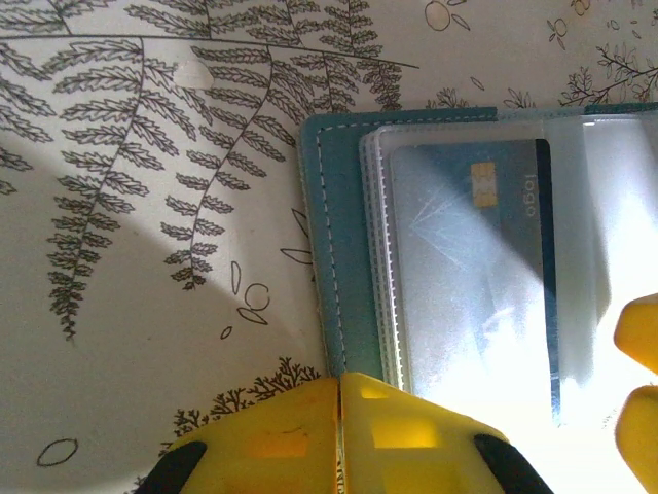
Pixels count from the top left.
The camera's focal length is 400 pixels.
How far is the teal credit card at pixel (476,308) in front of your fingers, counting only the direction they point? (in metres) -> Something like 0.016 metres.
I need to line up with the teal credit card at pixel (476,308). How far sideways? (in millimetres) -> Roughly 35 millimetres to the right for the teal credit card at pixel (476,308).
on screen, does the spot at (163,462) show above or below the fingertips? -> In the frame, the spot at (163,462) is below the fingertips.
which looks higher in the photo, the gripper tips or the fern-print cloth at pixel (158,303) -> The fern-print cloth at pixel (158,303) is higher in the photo.
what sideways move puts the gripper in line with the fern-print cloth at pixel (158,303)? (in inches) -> Approximately 1.4 inches to the left.
